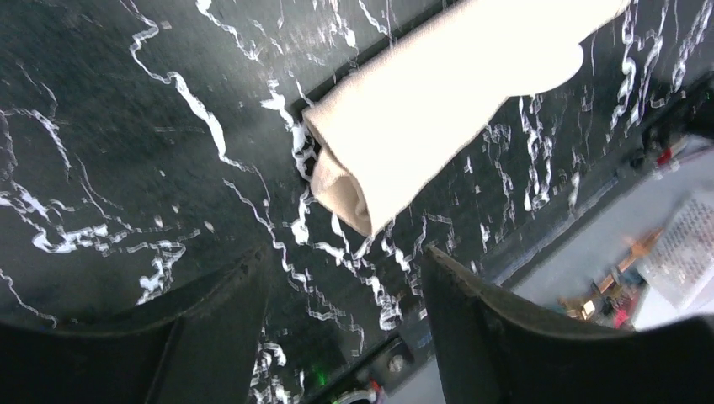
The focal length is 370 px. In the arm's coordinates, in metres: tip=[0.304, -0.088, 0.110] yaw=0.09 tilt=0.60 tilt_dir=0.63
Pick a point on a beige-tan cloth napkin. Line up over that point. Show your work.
Beige-tan cloth napkin: at (497, 50)
Where the gripper would land: (264, 158)
Error right in the image: about 0.152 m
Error up in the image: about 0.053 m
Image right, in the arm's axes = (cos(yaw), sin(yaw)) = (cos(0.09), sin(0.09)) = (0.996, 0.090)
Image up, in the arm's axes = (-sin(yaw), cos(yaw)) = (-0.090, 0.996)
Move = error right * image right + error up * image up = 0.152 * (0.996, 0.090) + 0.053 * (-0.090, 0.996) = (0.147, 0.066) m
New position = tip + move = (0.304, -0.088) + (0.147, 0.066) = (0.451, -0.022) m
Distance to move = sqrt(0.147^2 + 0.066^2) = 0.161 m
Lined up already (within 0.02 m)? 0.161 >= 0.02, so no
